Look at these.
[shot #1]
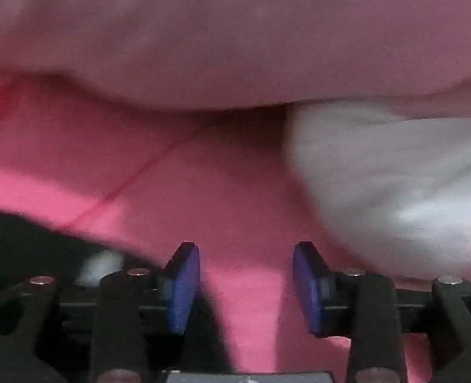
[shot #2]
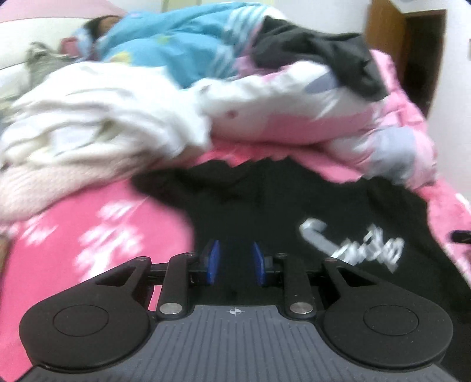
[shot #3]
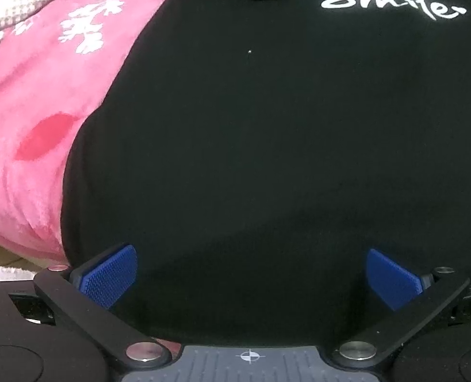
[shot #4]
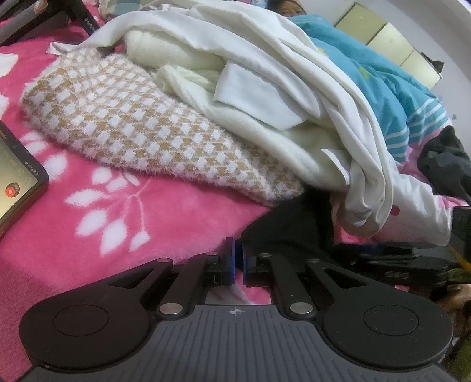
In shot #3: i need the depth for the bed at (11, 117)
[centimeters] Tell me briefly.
25.5 centimeters or so.
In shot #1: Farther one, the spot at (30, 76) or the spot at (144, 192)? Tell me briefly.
That would be the spot at (30, 76).
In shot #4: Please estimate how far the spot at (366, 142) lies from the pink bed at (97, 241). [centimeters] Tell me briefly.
I'd say 22.6 centimeters.
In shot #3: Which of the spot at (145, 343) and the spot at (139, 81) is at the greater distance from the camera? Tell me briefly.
The spot at (139, 81) sits farther back.
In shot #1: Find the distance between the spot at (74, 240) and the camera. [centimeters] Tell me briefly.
15.4 centimeters, roughly.
